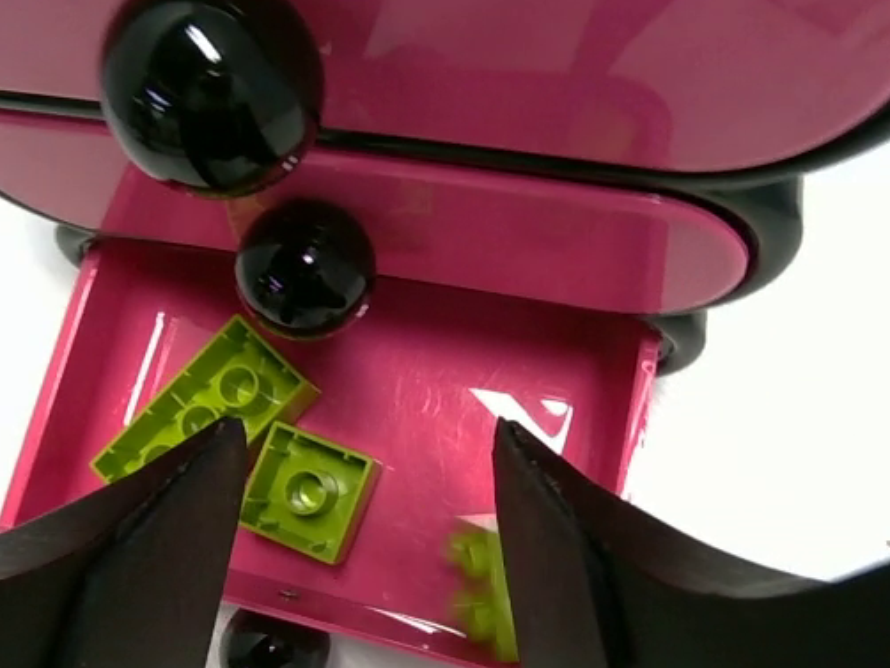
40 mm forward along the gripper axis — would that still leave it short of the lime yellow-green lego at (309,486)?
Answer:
no
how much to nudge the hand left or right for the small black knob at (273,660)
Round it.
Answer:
Roughly 0.03 m left.
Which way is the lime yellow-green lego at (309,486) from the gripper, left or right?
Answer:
That's left.
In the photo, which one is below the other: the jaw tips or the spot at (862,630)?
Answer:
In the photo, the spot at (862,630) is below the jaw tips.
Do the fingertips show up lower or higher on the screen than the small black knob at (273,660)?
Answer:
In the picture, the fingertips appear higher than the small black knob at (273,660).
